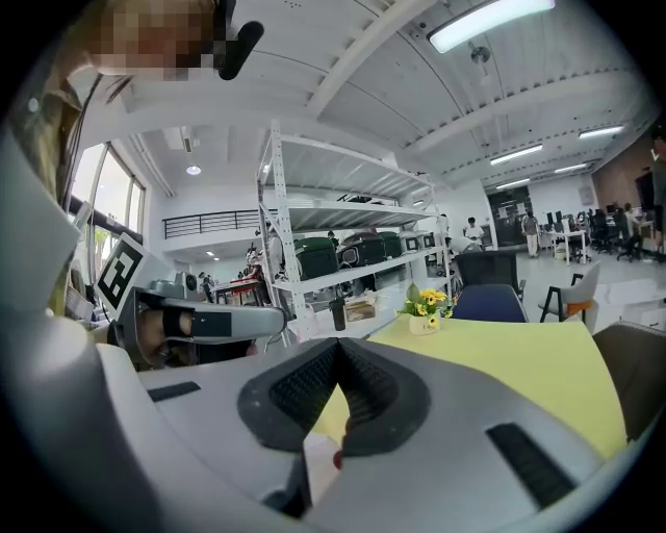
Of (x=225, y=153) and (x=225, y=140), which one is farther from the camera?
(x=225, y=153)

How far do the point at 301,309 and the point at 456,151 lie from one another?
4.13 m

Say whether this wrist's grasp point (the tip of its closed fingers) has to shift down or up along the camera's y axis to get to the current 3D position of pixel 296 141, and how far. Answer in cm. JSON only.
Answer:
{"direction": "up", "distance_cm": 77.8}

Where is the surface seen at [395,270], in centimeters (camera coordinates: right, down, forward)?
(192.4, 25.9, 504.6)

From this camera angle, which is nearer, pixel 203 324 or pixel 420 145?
pixel 203 324

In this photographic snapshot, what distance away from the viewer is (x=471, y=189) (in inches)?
150.70

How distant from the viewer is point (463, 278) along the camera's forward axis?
1.14 m

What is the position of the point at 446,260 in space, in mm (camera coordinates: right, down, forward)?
(1411, -20, 1806)

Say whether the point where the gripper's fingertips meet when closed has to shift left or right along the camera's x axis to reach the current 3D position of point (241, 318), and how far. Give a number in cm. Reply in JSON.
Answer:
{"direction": "left", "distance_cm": 7.1}

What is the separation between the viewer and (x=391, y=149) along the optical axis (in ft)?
7.49

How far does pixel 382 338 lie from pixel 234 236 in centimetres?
689.6

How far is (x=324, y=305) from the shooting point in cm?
322.7

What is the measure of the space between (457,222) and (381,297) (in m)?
4.82

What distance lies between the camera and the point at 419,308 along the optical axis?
53.6 cm

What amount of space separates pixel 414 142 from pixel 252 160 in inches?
191.52

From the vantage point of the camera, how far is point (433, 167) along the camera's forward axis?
3.19 metres

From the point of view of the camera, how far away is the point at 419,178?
5.369 ft

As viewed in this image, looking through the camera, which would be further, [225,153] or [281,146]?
[225,153]

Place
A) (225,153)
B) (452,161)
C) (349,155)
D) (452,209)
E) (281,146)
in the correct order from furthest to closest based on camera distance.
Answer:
1. (452,209)
2. (225,153)
3. (452,161)
4. (349,155)
5. (281,146)

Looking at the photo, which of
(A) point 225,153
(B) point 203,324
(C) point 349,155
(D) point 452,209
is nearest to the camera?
(B) point 203,324

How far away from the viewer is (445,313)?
21.60 inches

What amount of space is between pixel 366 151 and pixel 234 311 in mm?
2785

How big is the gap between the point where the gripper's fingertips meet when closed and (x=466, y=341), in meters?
0.59

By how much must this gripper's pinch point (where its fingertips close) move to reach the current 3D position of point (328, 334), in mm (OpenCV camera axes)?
(-53, 398, 821)

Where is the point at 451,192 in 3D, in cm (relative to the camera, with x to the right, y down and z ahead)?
(378.6, -235.6, 435.6)

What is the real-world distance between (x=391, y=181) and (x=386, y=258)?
3.304 ft

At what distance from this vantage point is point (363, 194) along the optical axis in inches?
74.70
